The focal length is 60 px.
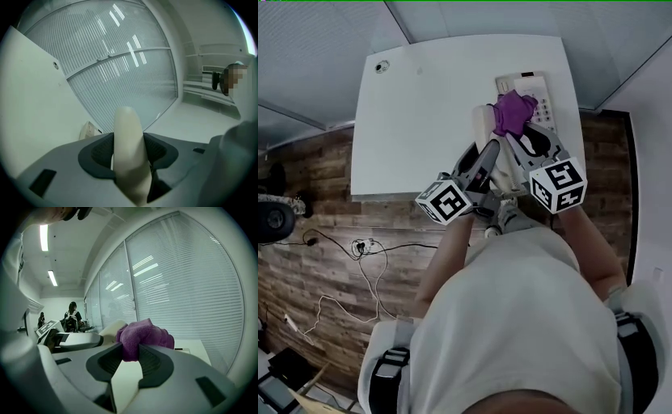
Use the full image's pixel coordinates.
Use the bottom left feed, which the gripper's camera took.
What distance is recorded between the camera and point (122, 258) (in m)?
0.828

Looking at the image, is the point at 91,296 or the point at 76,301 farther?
the point at 76,301

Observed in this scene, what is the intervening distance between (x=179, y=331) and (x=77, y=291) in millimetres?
5326

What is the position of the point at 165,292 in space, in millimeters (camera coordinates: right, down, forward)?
(327, -175, 491)

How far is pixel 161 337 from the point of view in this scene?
0.344ft

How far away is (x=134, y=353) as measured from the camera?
0.091m

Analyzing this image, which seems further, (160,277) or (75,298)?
(75,298)

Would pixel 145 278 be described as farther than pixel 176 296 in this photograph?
Yes

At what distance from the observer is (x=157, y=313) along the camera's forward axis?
56.5 cm

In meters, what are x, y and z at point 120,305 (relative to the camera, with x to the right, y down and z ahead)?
(-0.124, -0.091, 0.909)

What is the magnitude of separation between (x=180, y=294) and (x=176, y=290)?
0.173 ft

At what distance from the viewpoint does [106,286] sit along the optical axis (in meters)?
1.226

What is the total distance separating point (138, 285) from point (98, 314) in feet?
4.817

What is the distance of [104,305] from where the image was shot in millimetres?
1302

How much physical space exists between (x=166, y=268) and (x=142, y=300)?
0.407 meters

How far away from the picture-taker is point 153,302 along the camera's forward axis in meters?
0.586

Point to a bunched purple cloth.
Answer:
[144,334]

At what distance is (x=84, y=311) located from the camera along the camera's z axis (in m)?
3.736
